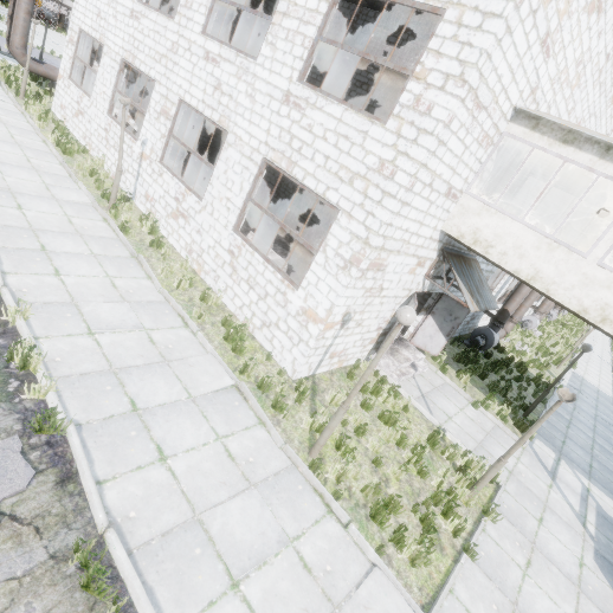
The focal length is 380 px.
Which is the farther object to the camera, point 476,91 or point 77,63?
point 77,63

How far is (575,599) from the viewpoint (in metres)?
7.17

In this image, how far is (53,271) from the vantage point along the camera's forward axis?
27.6ft

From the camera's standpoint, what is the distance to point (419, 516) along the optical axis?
7.03 meters

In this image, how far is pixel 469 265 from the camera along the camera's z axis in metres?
11.3

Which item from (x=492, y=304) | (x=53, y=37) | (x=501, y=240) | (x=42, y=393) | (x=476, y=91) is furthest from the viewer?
(x=53, y=37)

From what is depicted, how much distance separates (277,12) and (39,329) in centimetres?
878

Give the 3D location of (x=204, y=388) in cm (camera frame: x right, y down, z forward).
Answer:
(-193, 157, 742)

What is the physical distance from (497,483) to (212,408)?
725cm

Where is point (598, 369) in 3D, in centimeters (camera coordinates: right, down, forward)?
(2315, 502, 2869)

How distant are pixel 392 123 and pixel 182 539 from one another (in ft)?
25.1

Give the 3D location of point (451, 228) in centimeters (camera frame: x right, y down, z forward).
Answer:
(360, -191, 909)

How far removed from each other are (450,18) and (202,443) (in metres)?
8.49

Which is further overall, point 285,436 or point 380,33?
point 380,33

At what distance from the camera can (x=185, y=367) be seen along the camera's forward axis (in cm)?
770

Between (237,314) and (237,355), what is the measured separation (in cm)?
170

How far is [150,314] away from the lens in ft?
28.5

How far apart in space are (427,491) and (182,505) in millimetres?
5044

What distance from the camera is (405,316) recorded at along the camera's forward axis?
229 inches

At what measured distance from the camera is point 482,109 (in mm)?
7137

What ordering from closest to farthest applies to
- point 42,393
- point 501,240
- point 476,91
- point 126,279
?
point 42,393, point 476,91, point 501,240, point 126,279

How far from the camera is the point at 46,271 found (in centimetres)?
832

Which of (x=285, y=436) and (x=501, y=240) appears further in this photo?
(x=501, y=240)
